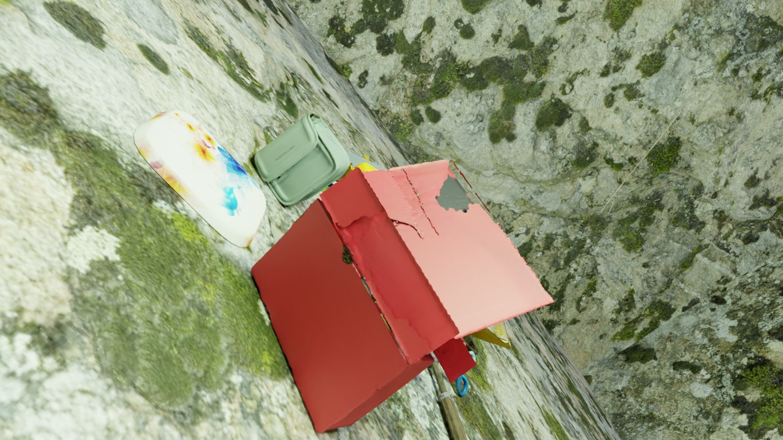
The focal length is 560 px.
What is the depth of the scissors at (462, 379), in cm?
99.5
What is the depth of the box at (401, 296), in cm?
58.0
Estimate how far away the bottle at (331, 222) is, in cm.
97.0
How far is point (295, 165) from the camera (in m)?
0.840
